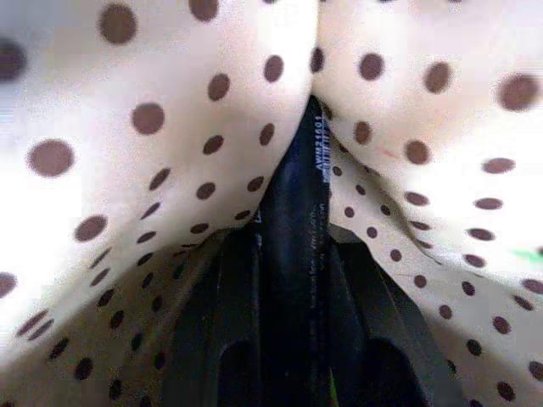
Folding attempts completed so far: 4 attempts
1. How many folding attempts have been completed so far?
So far, 4 attempts have been completed.
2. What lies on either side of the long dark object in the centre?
Pale fabric
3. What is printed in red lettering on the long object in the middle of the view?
The lettering on that object is white or pale, not red.
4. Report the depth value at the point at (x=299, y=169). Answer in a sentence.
In this image, the depth of the point at (x=299, y=169) is roughly 7.5 cm.
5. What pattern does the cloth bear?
Dark polka dots
